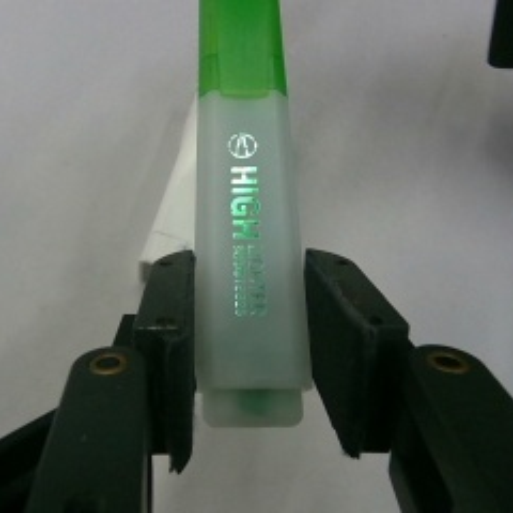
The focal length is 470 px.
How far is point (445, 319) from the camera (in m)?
0.185
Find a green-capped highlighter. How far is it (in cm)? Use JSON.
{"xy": [251, 302], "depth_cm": 8.4}
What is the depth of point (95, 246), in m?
0.175
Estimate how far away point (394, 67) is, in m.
0.258
